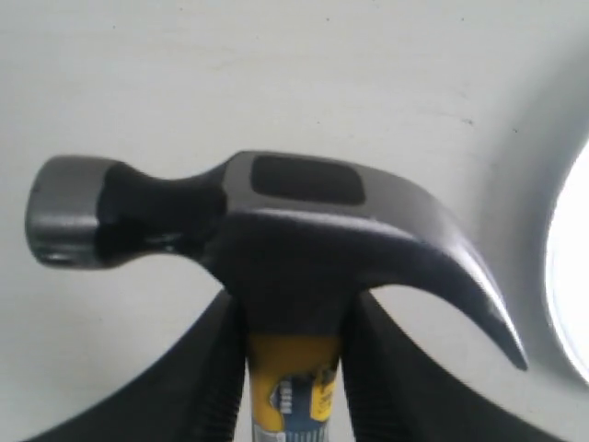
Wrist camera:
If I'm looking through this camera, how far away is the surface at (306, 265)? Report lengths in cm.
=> 7.9 cm
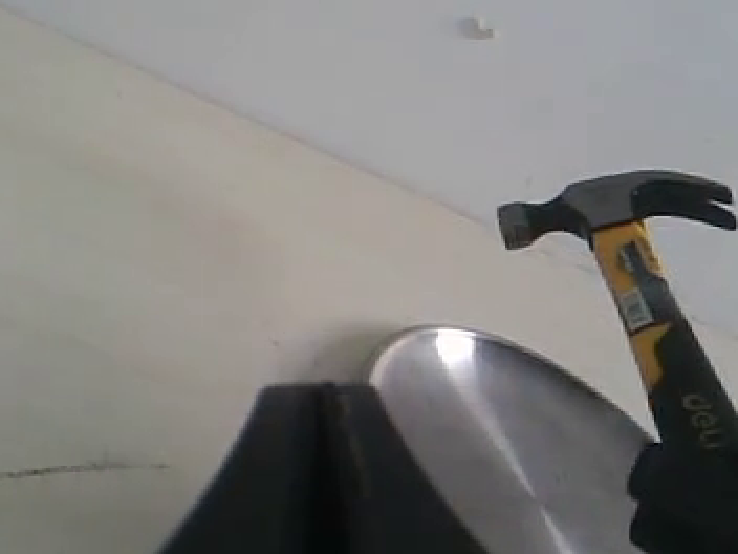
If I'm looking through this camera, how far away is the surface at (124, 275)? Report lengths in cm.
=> 47.7 cm
